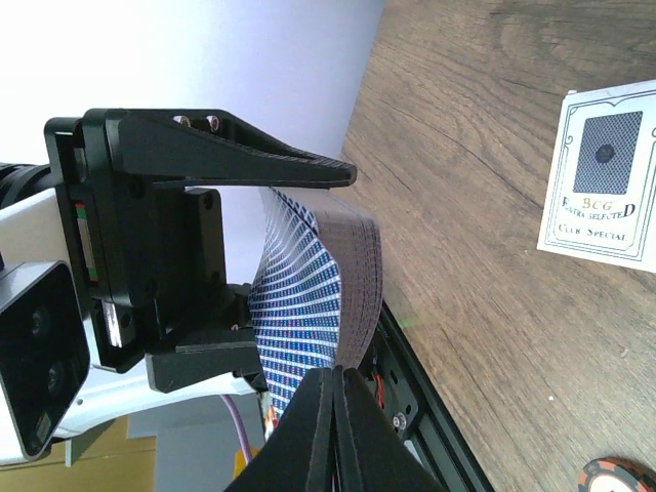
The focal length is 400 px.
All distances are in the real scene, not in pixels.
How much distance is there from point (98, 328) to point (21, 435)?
0.067 m

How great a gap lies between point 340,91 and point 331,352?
54.0cm

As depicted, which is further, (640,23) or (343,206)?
(640,23)

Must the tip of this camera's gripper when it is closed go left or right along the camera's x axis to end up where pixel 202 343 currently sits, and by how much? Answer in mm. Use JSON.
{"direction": "left", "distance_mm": 49}

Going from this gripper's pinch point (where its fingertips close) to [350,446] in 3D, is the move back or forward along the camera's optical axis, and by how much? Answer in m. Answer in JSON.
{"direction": "back", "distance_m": 0.035}

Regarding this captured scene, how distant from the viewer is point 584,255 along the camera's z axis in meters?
0.213

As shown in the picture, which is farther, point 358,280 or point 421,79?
point 421,79

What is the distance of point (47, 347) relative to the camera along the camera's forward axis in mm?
109

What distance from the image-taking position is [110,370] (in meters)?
0.163

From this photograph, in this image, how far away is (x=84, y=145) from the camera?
135mm

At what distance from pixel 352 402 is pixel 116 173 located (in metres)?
0.109

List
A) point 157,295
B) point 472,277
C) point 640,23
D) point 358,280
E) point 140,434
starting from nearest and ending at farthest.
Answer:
point 358,280 → point 157,295 → point 640,23 → point 472,277 → point 140,434

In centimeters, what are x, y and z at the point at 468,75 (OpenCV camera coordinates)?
(11.9, -14.2, 33.0)

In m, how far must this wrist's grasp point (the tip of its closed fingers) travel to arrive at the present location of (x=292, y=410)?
0.027

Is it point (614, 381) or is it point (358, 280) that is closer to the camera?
point (358, 280)

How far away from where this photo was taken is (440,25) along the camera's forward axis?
14.60 inches

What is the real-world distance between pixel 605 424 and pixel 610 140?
152mm

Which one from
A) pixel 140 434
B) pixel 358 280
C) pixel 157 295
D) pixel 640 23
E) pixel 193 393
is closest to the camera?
pixel 358 280

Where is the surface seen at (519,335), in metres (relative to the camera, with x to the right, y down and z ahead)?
(0.132, 0.061, 0.272)

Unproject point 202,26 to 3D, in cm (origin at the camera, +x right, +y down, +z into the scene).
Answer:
(-15.0, -26.8, 48.3)

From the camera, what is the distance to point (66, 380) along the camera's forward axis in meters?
0.118

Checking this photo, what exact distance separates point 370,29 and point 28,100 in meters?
0.441

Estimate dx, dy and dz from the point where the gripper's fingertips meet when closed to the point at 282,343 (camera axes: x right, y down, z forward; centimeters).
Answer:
(-1.6, -0.2, 3.7)

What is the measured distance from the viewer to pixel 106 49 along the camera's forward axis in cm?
46.9

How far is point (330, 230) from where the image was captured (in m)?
0.102

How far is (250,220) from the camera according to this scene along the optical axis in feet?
2.216

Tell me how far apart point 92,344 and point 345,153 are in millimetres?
448
